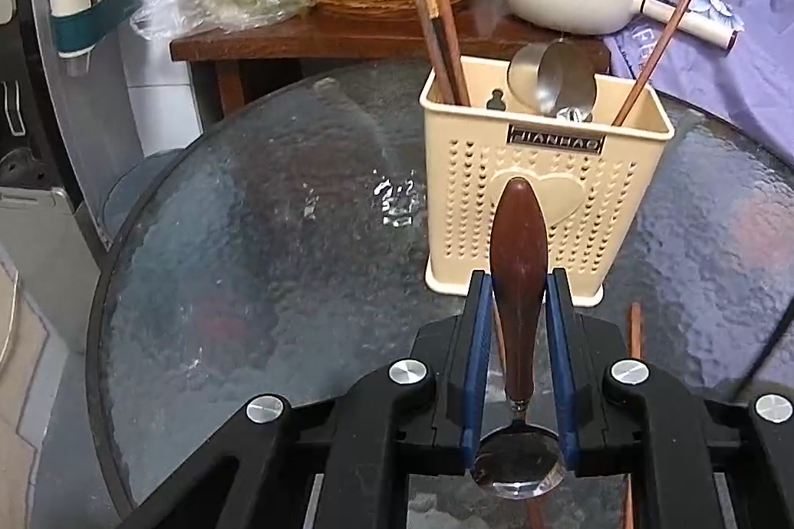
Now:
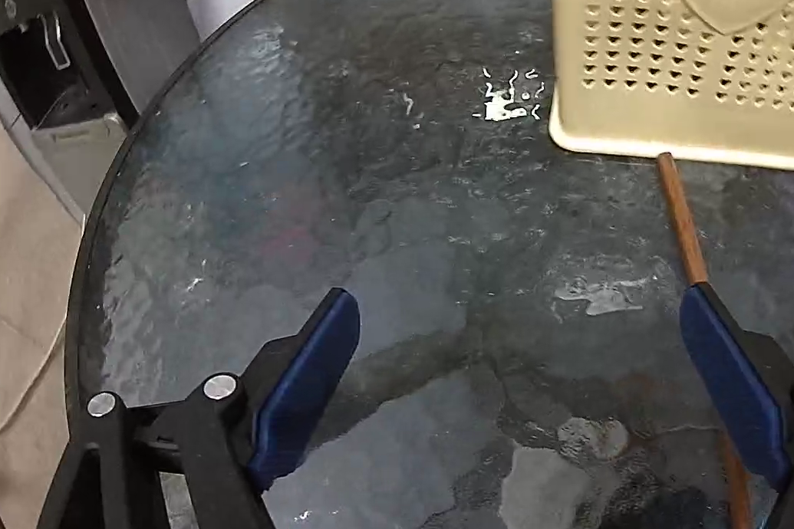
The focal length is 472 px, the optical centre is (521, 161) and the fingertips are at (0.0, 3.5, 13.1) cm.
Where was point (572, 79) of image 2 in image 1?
[438, 252]
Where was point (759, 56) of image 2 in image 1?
[554, 243]
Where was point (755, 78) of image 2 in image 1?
[552, 254]
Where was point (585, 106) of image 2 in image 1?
[447, 266]
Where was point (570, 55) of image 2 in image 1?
[437, 239]
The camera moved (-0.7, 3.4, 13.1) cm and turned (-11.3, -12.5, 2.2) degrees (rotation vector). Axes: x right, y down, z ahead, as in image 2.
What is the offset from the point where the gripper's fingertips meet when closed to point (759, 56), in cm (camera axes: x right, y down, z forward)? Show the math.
Same point in image 1: (554, 243)
Lens distortion: too large to triangulate
Estimated depth ≈ 16.7 cm
Right of the camera ≈ 9.5 cm
Down from the camera ≈ -4.2 cm
Offset = (right, down, depth) − fingertips = (9.5, -4.2, 16.7) − (0.0, 3.5, 13.1) = (9.5, -7.7, 3.6) cm
Would closing now pinch that exact spot? no
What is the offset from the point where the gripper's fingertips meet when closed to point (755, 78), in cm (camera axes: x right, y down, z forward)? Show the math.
Same point in image 1: (552, 254)
Lens distortion: too large to triangulate
Estimated depth ≈ 17.6 cm
Right of the camera ≈ 9.7 cm
Down from the camera ≈ -3.4 cm
Offset = (right, down, depth) − fingertips = (9.7, -3.4, 17.6) − (0.0, 3.5, 13.1) = (9.7, -6.9, 4.5) cm
Would closing now pinch that exact spot? no
